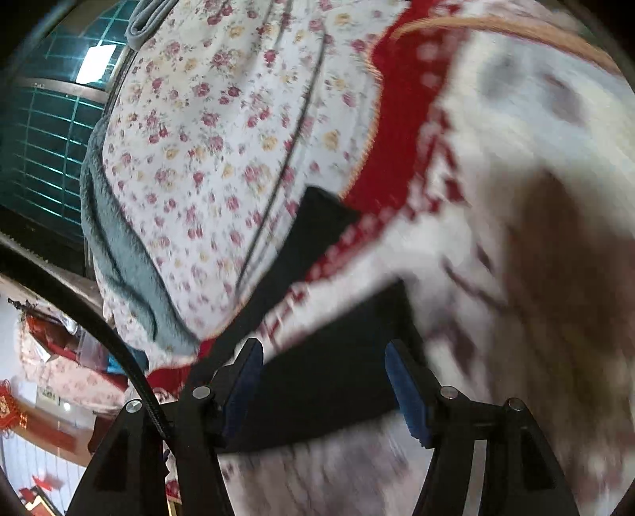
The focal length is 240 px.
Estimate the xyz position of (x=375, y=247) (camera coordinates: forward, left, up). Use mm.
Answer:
(235, -55, 34)

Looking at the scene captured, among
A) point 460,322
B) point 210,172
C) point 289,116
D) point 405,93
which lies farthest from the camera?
point 210,172

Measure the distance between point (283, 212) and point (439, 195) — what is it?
239 mm

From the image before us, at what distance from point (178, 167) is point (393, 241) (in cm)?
41.7

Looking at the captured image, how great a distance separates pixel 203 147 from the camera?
0.36 m

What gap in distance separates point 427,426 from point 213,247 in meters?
0.45

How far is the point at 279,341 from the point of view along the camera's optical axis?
0.938 ft

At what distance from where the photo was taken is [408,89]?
163 millimetres

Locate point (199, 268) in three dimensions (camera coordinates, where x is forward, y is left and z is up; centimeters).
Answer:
(47.5, 25.5, 2.7)

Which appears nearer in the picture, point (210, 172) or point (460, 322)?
point (460, 322)

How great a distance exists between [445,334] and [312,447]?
14.3cm

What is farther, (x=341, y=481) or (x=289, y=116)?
(x=289, y=116)

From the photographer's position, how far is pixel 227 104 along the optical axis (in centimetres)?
31.2

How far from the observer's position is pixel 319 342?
0.743 ft

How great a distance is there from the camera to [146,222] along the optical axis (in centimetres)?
45.4

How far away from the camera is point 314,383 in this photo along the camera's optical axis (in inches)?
8.17

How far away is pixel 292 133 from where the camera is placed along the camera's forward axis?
29.4 cm

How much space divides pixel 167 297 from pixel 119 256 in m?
0.20

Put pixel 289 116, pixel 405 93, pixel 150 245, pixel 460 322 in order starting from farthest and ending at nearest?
1. pixel 150 245
2. pixel 289 116
3. pixel 405 93
4. pixel 460 322

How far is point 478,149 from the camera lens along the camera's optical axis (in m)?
0.12

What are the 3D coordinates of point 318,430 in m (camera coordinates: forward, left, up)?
(0.180, 0.001, -0.126)

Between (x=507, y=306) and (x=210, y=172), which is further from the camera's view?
(x=210, y=172)

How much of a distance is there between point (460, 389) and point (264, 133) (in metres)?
0.38
